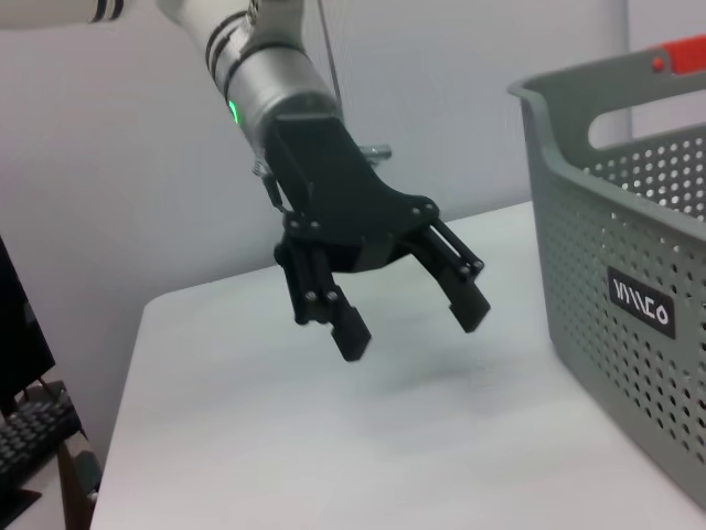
Question: Give me the depth of pixel (404, 362). I need it in centimeters.
Answer: 52.6

Question: Tell me which of pixel (53, 398) and pixel (594, 260) is more distant from the lens.
Answer: pixel (53, 398)

Question: camera to pixel (435, 451) distance pls
I need it in centimeters.
Answer: 42.3

Question: camera to pixel (474, 455) distance pls
I need it in centimeters.
Answer: 41.2

Question: the depth at pixel (633, 393)? I need it in centimeters.
Answer: 36.6

